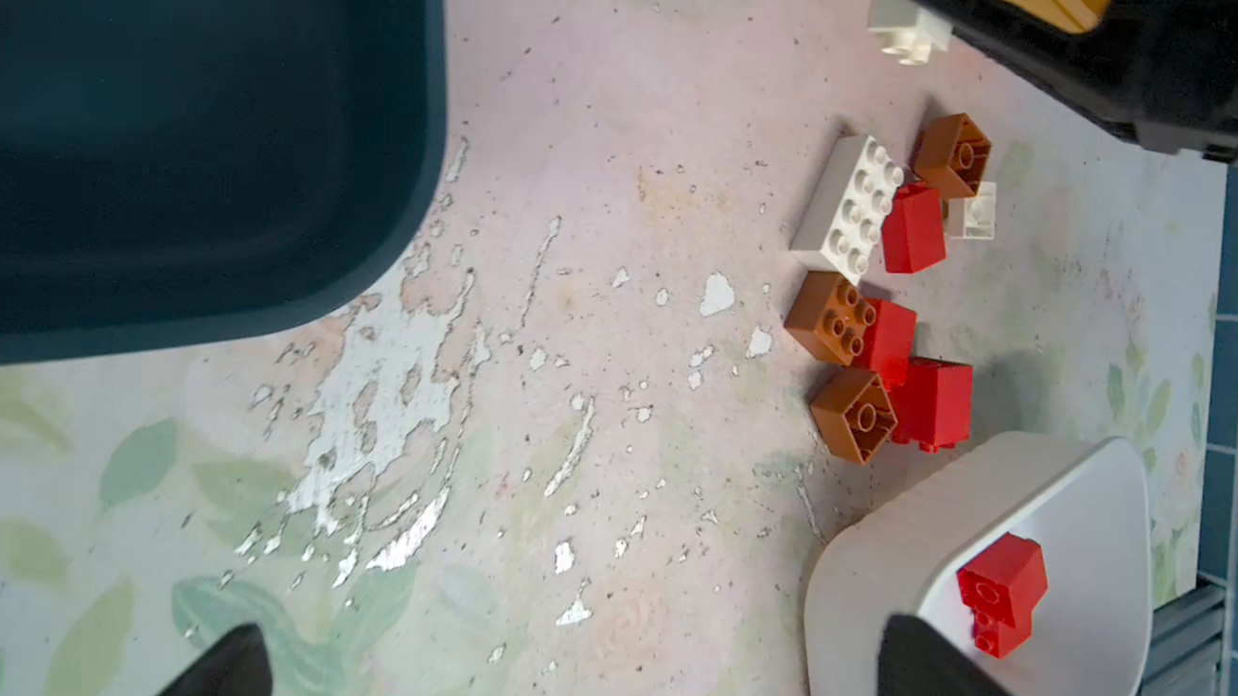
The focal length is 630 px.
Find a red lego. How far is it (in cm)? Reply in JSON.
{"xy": [914, 248], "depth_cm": 33.8}
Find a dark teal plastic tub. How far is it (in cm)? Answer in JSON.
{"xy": [150, 162], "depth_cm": 18.0}
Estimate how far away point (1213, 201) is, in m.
0.583
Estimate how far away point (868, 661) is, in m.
0.284
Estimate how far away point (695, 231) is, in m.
0.283
